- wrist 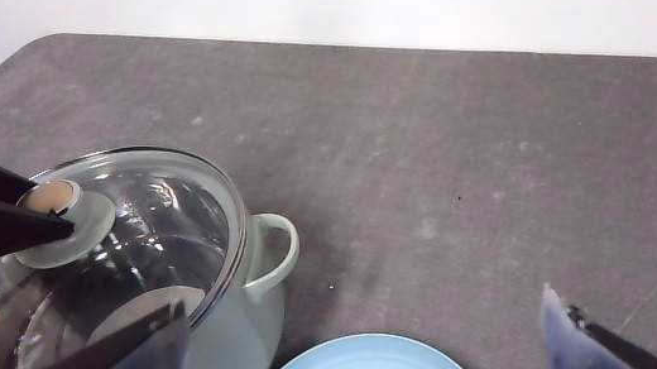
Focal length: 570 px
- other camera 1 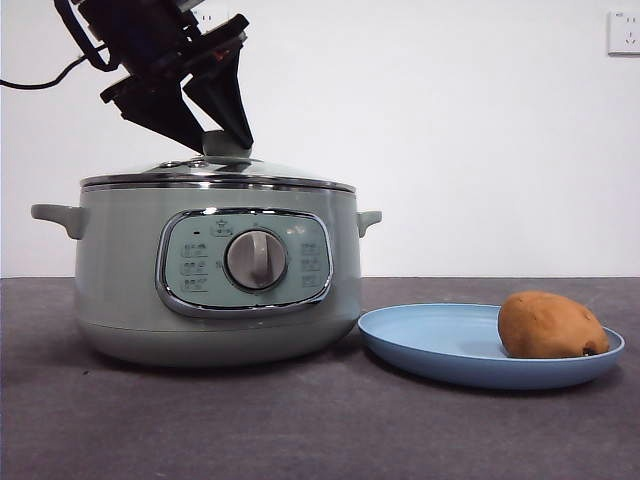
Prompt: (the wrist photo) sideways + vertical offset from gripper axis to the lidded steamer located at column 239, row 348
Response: left 9 cm / down 17 cm

